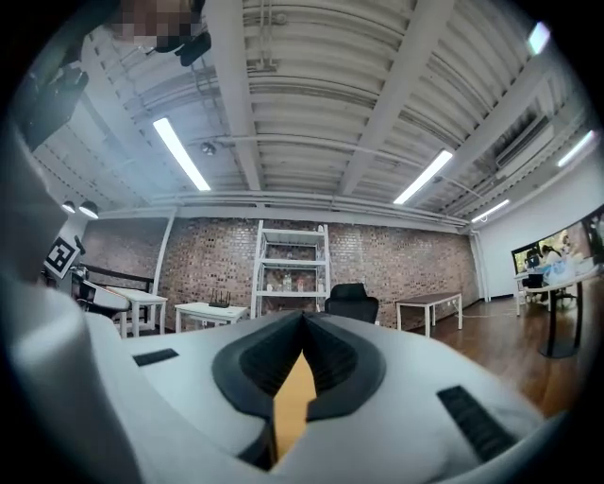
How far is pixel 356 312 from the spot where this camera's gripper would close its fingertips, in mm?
1223

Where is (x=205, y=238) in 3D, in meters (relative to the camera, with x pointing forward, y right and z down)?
(2.406, -1.867, -0.017)

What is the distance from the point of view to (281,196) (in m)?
2.399

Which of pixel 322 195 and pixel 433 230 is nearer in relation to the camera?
pixel 322 195

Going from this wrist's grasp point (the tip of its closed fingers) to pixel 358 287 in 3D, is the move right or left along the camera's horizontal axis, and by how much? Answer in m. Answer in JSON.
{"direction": "right", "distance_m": 0.483}

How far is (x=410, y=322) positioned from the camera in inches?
87.64

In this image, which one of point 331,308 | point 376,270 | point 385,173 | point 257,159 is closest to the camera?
point 331,308

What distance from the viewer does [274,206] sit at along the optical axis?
2769mm

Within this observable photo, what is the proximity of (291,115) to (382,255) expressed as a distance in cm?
279.6

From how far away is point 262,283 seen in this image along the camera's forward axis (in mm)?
2222

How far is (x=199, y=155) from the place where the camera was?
1.782 meters

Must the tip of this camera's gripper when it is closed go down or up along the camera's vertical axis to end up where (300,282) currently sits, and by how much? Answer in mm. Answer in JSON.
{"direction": "down", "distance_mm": 495}

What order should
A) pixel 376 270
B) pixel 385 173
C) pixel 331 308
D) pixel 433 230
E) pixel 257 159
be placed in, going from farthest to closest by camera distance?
pixel 433 230
pixel 376 270
pixel 385 173
pixel 257 159
pixel 331 308

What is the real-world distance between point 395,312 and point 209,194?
158.86 inches

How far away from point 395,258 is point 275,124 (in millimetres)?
3150

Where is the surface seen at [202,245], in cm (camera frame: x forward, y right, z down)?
(235.9, -189.9, 10.8)

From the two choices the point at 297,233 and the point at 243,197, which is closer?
the point at 297,233

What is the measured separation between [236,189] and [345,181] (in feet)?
6.911

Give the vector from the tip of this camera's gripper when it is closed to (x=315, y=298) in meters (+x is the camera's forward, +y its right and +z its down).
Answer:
(2.131, 0.208, 0.909)

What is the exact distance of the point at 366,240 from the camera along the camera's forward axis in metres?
2.715

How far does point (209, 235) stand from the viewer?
2.434 m

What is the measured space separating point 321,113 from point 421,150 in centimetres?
162.2

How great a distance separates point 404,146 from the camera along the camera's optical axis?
5.300 feet

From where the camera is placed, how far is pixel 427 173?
1.345m

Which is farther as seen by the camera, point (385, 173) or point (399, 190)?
point (399, 190)

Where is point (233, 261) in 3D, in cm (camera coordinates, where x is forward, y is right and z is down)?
(232.4, -121.5, 37.9)

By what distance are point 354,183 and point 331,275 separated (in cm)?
156.6
